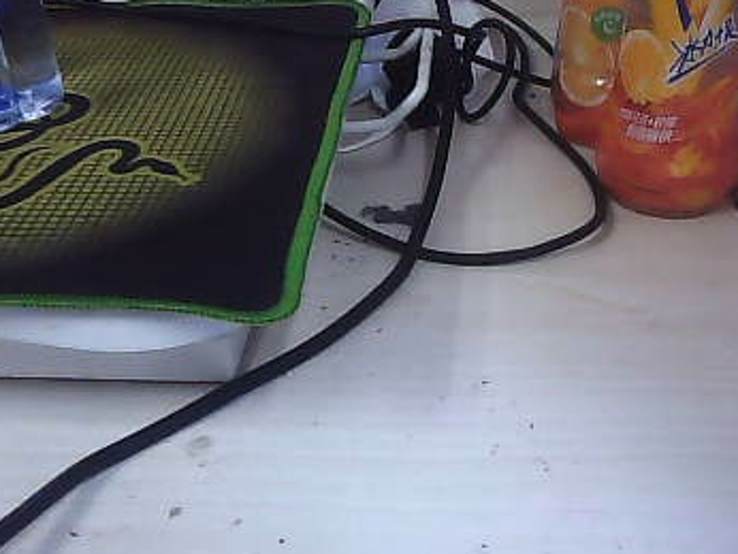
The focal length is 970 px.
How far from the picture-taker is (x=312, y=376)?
0.35 m

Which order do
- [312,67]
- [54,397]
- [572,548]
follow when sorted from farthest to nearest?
1. [312,67]
2. [54,397]
3. [572,548]

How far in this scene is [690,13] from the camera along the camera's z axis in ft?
1.28

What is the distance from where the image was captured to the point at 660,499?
11.47 inches

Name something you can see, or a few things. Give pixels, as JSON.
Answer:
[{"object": "black cable", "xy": [175, 422]}]

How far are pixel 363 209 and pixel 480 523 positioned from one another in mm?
197

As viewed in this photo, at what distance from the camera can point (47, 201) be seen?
0.33 meters

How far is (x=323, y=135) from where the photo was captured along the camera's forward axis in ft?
1.18

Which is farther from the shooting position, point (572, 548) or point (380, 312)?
point (380, 312)

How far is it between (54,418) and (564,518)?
0.561 ft

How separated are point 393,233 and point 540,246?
0.07 metres

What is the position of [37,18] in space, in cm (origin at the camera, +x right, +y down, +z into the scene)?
(-11.7, -9.1, 36.6)

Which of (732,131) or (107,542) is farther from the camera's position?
(732,131)

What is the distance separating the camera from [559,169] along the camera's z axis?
1.565 feet

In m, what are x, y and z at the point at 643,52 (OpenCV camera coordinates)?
(0.116, -0.095, 0.411)

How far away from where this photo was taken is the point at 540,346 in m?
0.36

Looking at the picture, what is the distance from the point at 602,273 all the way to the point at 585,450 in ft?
0.36

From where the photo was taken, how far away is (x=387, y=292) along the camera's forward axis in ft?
1.27
